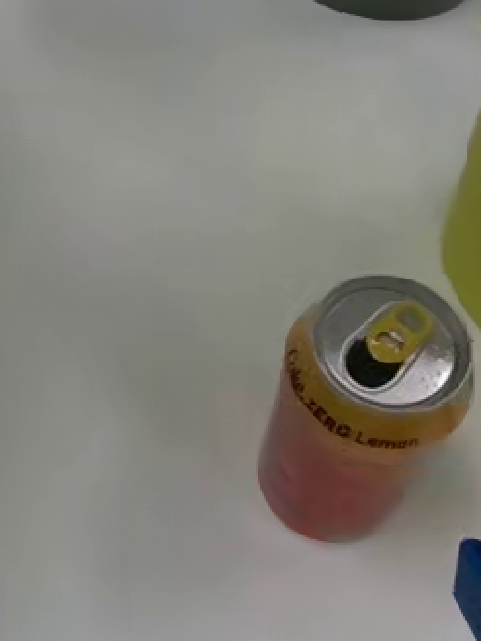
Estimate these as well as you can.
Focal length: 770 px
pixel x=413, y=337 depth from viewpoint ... 263 mm
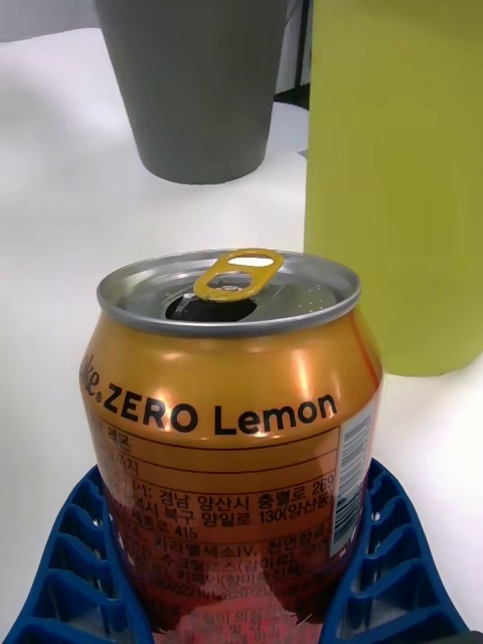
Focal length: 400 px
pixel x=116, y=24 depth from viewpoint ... 341 mm
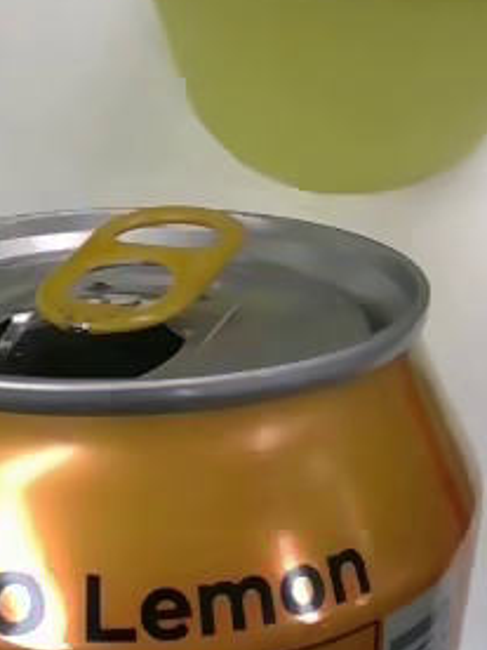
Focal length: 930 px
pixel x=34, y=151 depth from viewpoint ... 443 mm
